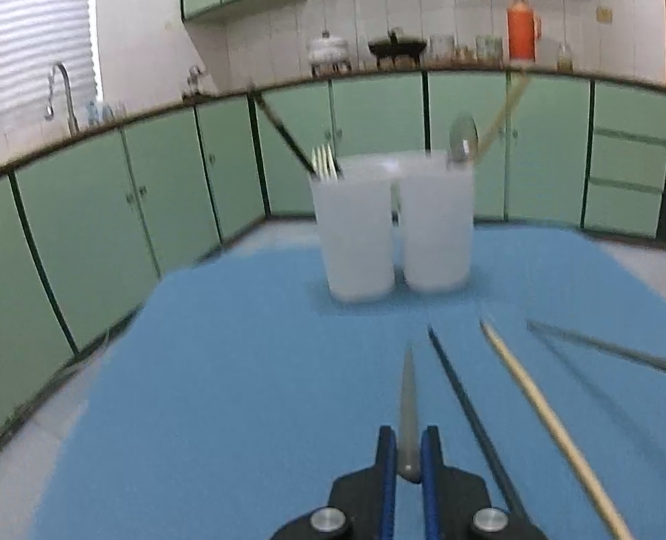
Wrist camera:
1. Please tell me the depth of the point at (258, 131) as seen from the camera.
2213 mm
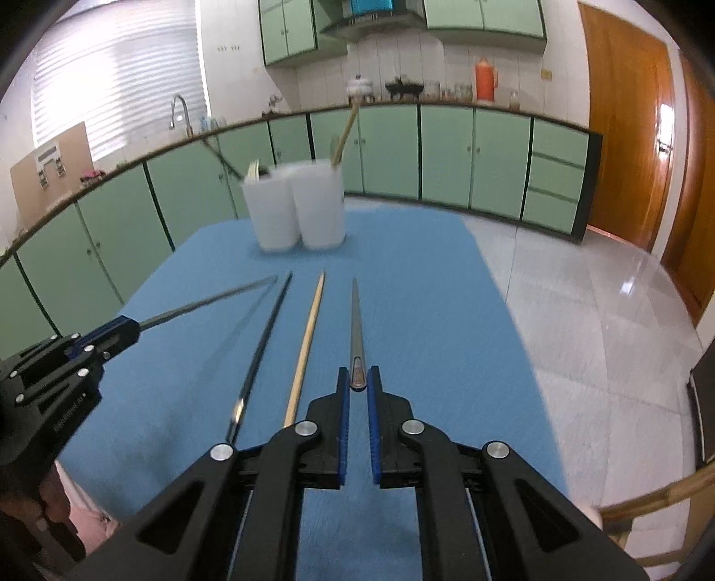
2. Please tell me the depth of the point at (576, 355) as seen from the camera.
774 mm
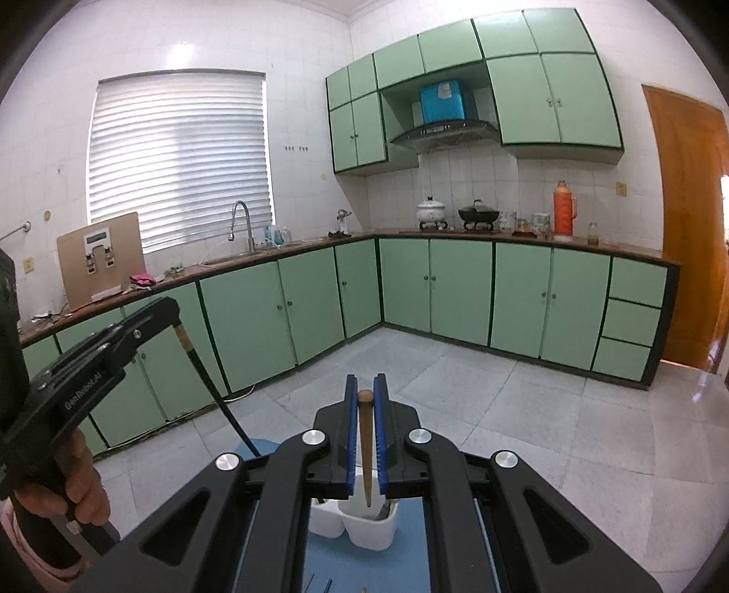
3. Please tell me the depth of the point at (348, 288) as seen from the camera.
2028 mm
